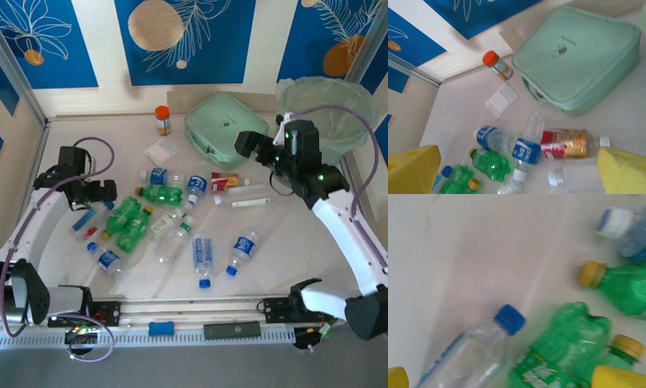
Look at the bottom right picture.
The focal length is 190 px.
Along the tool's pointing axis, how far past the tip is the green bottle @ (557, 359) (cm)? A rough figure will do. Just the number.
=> 7
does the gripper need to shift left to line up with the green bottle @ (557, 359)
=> no
